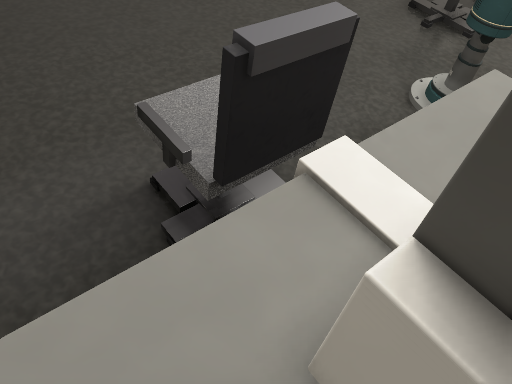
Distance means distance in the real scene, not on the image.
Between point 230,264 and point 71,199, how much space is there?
2098 millimetres

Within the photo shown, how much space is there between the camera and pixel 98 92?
2.773 m

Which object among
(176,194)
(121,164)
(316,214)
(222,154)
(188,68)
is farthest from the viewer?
(188,68)

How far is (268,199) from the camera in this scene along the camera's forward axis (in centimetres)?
33.2

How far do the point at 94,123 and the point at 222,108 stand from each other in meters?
1.511

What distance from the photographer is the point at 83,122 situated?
2.565 metres

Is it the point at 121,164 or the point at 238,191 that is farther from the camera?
the point at 121,164

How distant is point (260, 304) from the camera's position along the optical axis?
0.272m

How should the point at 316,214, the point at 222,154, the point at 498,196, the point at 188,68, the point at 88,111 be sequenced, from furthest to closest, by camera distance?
1. the point at 188,68
2. the point at 88,111
3. the point at 222,154
4. the point at 316,214
5. the point at 498,196

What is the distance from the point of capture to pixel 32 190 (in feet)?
7.147

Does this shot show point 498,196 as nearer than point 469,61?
Yes

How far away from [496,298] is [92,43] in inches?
135.85

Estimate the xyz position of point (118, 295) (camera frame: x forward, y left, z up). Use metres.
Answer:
(0.264, 0.085, -0.064)

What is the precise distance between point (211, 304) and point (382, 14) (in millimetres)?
4432

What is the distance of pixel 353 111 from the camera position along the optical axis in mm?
2997

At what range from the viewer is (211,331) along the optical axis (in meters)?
0.256

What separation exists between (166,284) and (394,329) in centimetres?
15.9

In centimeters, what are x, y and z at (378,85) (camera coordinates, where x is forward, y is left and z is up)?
(326.5, -94.0, 81.7)

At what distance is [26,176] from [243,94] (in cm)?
150.5

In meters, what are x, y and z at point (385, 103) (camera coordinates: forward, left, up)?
(3.114, -0.948, 0.648)

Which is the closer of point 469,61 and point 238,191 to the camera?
point 238,191

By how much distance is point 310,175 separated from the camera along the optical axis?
1.160ft

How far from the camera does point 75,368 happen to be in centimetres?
23.3
